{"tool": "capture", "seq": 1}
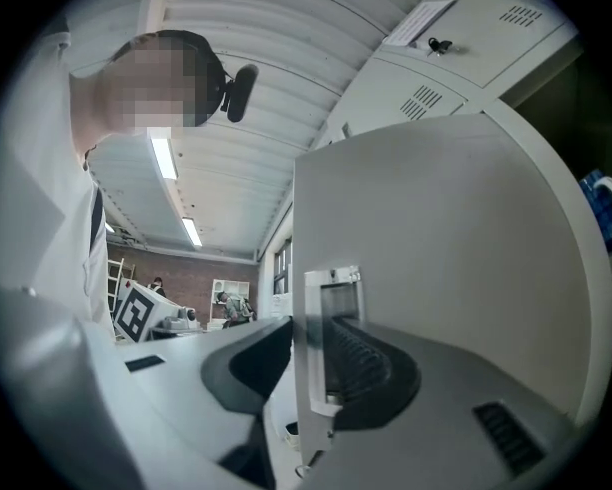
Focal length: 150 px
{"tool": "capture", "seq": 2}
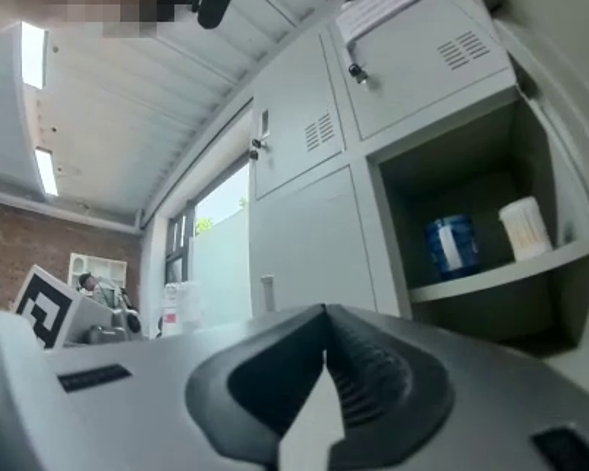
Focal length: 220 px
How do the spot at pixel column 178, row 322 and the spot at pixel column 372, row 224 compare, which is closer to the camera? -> The nearer to the camera, of the spot at pixel column 178, row 322 and the spot at pixel column 372, row 224, is the spot at pixel column 372, row 224.
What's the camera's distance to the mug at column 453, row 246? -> The photo places the mug at column 453, row 246 at a depth of 0.25 meters.
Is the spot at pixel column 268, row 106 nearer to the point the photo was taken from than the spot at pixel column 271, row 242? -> no
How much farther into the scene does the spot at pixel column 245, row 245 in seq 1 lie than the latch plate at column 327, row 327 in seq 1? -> The spot at pixel column 245, row 245 in seq 1 sits deeper in the scene than the latch plate at column 327, row 327 in seq 1, by 4.00 meters.
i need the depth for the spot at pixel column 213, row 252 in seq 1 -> As far as I can tell, the spot at pixel column 213, row 252 in seq 1 is 3.98 meters from the camera.
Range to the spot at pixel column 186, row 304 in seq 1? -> The range from the camera to the spot at pixel column 186, row 304 in seq 1 is 3.43 meters.
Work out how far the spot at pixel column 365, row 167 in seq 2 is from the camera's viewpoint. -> The depth of the spot at pixel column 365, row 167 in seq 2 is 0.31 meters.
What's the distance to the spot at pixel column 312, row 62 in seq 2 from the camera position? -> The spot at pixel column 312, row 62 in seq 2 is at a depth of 0.44 meters.
